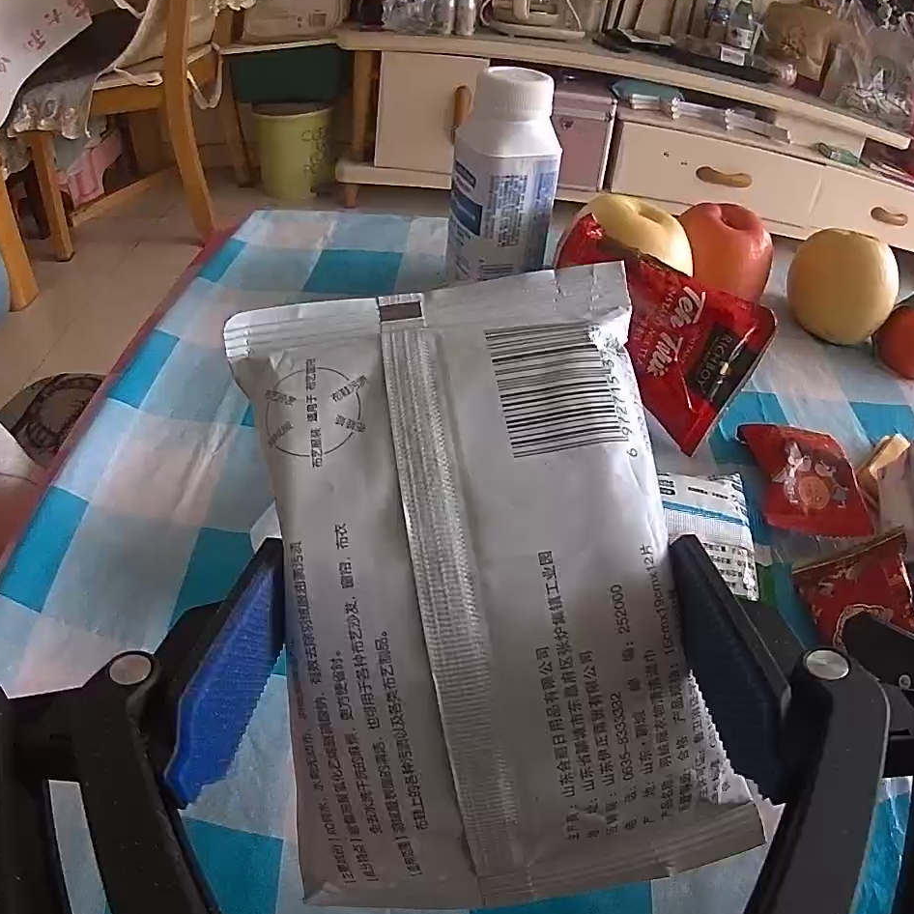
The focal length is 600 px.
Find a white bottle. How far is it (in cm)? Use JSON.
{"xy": [507, 143], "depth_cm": 27.5}
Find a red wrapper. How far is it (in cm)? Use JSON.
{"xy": [867, 580], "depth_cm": 19.6}
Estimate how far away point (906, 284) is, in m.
1.433
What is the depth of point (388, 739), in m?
0.092
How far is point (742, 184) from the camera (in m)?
1.280
